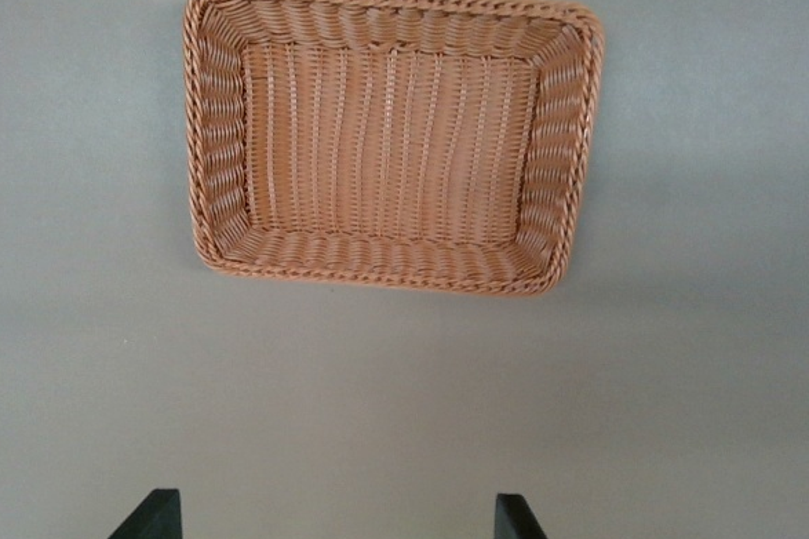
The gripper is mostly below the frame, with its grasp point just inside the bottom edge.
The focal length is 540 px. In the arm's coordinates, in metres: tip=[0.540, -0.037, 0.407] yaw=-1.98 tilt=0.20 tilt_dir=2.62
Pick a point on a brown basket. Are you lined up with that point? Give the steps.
Brown basket: pixel (387, 135)
Spot straight below the gripper: (368, 278)
Gap right in the image: about 0.020 m
Gap up in the image: about 0.129 m
Image right, in the arm's axes = (cos(yaw), sin(yaw)) = (cos(-1.98), sin(-1.98)) = (-0.398, -0.917)
Image up, in the arm's axes = (-sin(yaw), cos(yaw)) = (0.917, -0.398)
Move = gap right * image right + gap up * image up = 0.020 * (-0.398, -0.917) + 0.129 * (0.917, -0.398) = (0.110, -0.070) m
Goal = tip + move = (0.540, -0.037) + (0.110, -0.070) = (0.650, -0.107) m
Distance to move = sqrt(0.110^2 + (-0.070)^2) = 0.130 m
Lined up (within 0.02 m)? 0.130 >= 0.02, so no
